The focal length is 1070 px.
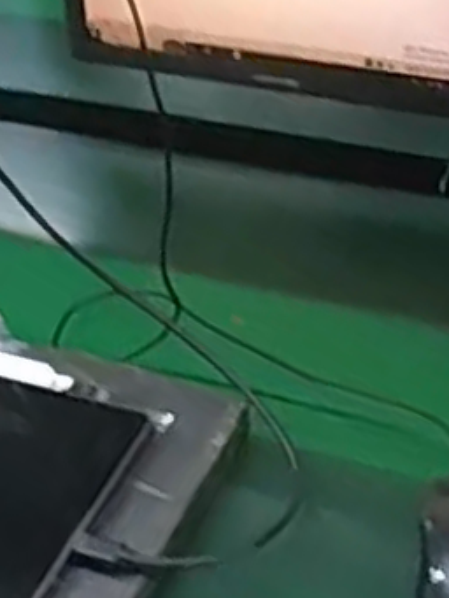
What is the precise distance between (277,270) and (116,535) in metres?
0.441

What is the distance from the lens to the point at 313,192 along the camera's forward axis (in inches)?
35.66

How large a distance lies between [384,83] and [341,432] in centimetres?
32.6

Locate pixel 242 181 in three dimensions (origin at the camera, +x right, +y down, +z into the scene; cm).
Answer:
(1.6, -10.1, 91.6)

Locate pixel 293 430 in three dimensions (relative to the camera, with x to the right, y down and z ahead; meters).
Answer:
(0.038, 0.072, 0.591)

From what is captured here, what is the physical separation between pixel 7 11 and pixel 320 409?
2.433 feet

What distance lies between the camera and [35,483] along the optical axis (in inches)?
25.99

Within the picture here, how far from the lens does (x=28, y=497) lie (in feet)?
2.153

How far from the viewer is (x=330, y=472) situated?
57.5 centimetres

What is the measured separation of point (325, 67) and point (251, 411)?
0.333 m

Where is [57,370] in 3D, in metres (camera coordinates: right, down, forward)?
(-0.092, 0.040, 0.610)

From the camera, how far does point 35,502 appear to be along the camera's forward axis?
65.9cm

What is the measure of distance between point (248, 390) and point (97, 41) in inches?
15.87

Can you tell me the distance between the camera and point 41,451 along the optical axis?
2.167 ft

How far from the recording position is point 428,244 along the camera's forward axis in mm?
892

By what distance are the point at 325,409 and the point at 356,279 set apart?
336mm

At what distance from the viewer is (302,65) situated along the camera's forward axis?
0.827 m

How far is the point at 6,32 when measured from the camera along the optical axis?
115.6cm
